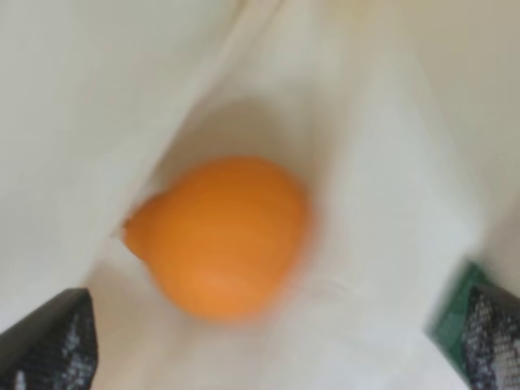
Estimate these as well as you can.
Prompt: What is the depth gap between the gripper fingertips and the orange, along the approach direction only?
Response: I'd say 8.0 cm.

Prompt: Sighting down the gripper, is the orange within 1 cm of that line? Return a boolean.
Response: False

